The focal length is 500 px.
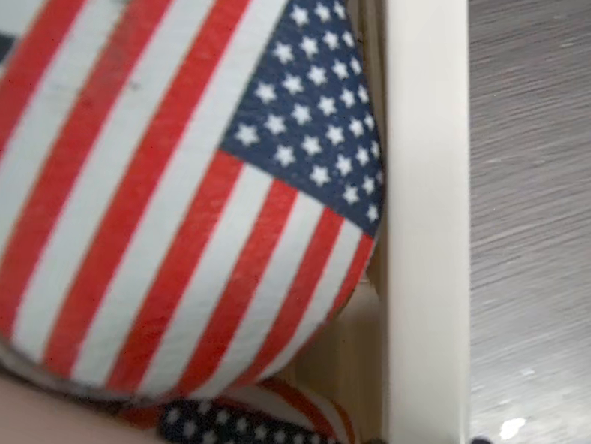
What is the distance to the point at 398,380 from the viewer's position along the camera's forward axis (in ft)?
0.242

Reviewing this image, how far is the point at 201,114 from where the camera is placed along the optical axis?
71 mm

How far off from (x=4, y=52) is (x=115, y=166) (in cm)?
1.8

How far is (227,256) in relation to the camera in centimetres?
7.3

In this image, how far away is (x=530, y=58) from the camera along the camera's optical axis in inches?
9.35

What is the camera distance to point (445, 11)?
0.239 ft

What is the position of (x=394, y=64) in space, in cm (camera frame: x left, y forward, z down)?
(-1.5, 7.4, -2.3)

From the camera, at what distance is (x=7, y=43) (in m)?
0.070

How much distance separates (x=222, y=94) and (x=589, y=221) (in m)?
0.232

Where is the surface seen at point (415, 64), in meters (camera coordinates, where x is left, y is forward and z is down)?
(-0.019, 0.074, -0.023)

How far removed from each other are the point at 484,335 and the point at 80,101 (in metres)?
0.225

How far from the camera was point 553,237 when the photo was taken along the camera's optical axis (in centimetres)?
23.9

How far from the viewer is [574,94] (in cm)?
23.5

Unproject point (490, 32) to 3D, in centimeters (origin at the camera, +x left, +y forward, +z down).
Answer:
(-10.0, 23.9, -9.2)

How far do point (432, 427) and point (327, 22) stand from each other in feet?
0.196

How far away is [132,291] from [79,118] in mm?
21

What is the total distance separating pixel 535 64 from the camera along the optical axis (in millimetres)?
237

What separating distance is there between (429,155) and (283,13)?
29 millimetres
